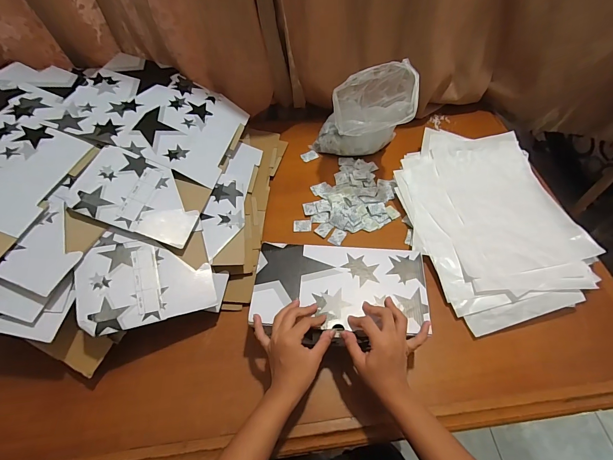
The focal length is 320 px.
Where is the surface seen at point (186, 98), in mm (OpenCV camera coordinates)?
(-272, -296, 717)

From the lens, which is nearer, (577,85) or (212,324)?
(212,324)

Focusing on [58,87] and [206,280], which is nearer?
[206,280]

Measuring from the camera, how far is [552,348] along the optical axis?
22.16 inches

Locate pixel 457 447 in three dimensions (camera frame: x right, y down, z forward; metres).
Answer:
(0.177, 0.254, 0.371)

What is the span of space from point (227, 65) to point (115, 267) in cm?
52.6

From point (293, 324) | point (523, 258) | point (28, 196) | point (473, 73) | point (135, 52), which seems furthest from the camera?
point (473, 73)

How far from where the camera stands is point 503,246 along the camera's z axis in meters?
0.64

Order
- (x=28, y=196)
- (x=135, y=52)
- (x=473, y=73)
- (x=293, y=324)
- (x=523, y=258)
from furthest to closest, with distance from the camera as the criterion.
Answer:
(x=473, y=73), (x=135, y=52), (x=523, y=258), (x=28, y=196), (x=293, y=324)

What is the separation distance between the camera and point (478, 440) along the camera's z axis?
112.4 cm

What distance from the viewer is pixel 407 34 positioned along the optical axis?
68.1 cm

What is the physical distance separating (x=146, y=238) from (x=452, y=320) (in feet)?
1.86

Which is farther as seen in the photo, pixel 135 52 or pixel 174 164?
pixel 135 52

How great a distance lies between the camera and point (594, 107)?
88.1 centimetres

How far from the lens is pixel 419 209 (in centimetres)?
69.4

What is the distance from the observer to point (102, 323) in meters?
0.49

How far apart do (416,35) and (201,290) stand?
67.7 centimetres

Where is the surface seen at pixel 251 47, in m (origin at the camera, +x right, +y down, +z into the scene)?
(-0.124, -0.410, 0.715)

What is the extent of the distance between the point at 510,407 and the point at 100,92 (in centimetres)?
95.8

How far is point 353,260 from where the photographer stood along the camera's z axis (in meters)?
0.55

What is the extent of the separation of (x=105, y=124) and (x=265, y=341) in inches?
20.12

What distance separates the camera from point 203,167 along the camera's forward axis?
650mm

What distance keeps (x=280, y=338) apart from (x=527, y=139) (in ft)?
6.62
